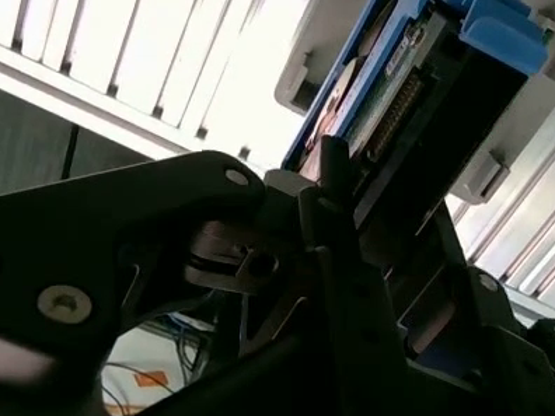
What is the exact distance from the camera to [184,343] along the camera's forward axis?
147.1cm

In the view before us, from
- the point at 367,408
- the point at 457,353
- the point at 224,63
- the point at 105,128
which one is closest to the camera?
the point at 367,408

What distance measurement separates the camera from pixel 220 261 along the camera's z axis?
110mm

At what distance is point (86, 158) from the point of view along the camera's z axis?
1425mm

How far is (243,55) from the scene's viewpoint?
0.45m

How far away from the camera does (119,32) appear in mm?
457

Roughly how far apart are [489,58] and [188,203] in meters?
0.07

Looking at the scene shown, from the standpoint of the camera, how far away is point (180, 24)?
1.471 feet

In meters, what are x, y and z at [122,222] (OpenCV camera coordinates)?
(-0.024, 0.002, 0.090)

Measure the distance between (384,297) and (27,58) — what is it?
45.9cm

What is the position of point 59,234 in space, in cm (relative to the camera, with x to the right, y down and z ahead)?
(-3.1, 0.4, 8.4)

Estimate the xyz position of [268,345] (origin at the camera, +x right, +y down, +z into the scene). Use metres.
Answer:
(-0.001, 0.021, 0.086)

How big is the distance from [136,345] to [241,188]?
149.8cm

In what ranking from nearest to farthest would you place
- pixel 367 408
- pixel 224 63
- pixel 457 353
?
pixel 367 408
pixel 457 353
pixel 224 63

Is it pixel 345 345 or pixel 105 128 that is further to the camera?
pixel 105 128

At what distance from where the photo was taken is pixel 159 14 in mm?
447

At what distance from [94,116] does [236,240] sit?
0.42m

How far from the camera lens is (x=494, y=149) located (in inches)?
17.88

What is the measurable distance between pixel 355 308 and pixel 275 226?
0.03 m

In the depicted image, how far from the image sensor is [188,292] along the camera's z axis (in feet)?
0.35

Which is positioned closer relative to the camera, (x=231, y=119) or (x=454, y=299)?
(x=454, y=299)

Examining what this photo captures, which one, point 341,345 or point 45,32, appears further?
point 45,32
